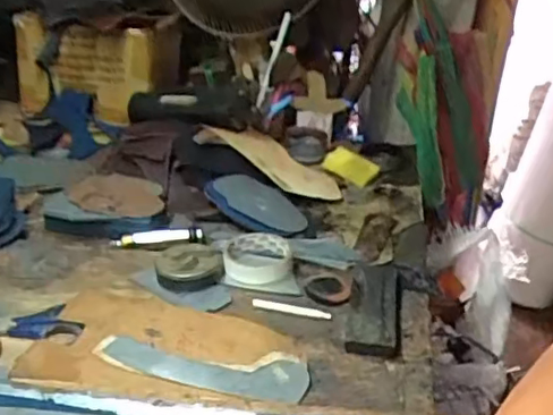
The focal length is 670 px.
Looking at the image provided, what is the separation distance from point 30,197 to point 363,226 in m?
0.50

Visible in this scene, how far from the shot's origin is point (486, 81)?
47.82 inches

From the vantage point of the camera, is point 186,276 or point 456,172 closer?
point 186,276

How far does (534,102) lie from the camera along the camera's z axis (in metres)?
2.59

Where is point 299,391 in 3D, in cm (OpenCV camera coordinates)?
(2.2, 17.2, 62.5)

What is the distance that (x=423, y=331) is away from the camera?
72.3 cm

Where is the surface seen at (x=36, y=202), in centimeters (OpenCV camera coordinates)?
(-35.9, -0.8, 102.1)

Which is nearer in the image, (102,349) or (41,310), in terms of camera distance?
(102,349)

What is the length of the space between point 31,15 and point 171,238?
0.52 meters

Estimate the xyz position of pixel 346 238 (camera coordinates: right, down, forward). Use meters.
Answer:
(0.099, 0.044, 0.952)

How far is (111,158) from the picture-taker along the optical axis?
3.518 feet

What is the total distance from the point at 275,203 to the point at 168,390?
1.367 feet

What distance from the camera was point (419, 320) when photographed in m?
0.74

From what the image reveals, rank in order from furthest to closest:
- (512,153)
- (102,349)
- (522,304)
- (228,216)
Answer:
(512,153)
(522,304)
(228,216)
(102,349)

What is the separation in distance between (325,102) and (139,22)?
34.3cm

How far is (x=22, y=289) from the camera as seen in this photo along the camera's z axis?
0.79m

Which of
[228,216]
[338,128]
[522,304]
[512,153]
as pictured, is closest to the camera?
[228,216]

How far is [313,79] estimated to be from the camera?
112.2 centimetres

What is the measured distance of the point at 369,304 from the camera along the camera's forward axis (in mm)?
730

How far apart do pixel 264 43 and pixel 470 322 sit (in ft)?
2.25

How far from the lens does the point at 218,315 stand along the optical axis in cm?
72.9

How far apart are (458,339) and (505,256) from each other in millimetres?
161

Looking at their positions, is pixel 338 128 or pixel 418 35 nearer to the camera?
pixel 418 35
